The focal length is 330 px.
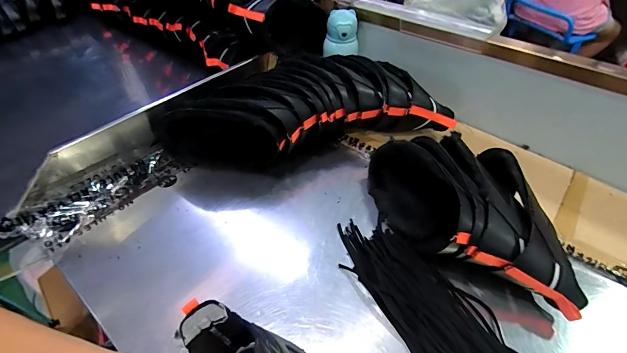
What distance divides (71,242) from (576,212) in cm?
79.5

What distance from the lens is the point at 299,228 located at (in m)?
0.51

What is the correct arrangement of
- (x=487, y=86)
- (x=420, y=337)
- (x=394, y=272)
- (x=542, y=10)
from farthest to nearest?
(x=542, y=10) → (x=487, y=86) → (x=394, y=272) → (x=420, y=337)

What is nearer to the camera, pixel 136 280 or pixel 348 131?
pixel 136 280

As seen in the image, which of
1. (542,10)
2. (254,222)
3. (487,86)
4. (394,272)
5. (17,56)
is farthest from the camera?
(542,10)

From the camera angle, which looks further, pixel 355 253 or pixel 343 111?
pixel 343 111

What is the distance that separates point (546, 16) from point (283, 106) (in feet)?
5.99

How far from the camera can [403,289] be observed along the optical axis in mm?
430

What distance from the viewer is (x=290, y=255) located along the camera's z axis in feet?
1.56

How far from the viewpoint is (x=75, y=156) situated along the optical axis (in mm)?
500

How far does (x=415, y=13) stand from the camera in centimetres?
69.4

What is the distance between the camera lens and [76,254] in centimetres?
47.1

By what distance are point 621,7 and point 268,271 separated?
2.31m

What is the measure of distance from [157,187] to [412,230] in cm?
42.4

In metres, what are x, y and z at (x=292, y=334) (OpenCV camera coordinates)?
(-0.026, 0.193, 0.404)

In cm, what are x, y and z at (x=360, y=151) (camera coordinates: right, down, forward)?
(9.1, -4.8, 63.6)

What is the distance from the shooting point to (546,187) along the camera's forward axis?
0.58 metres

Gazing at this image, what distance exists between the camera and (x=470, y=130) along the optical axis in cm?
69.2

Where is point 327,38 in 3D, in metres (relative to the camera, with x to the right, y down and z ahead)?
(0.031, -0.300, 0.722)

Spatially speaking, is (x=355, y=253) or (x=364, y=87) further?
(x=364, y=87)

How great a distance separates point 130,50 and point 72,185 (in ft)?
2.35

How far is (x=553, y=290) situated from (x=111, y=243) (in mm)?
594

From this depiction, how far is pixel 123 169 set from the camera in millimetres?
569
